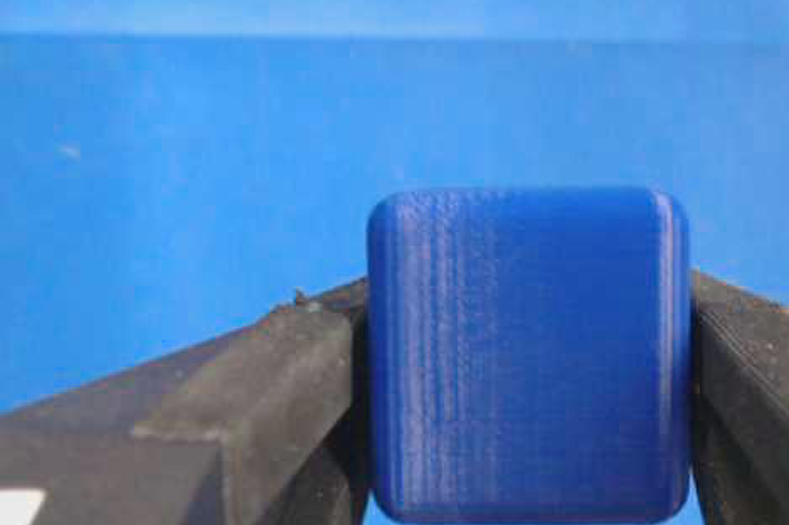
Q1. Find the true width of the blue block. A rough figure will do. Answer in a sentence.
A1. I'd say 0.04 m.

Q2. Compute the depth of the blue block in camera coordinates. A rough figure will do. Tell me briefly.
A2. 0.13 m, roughly.

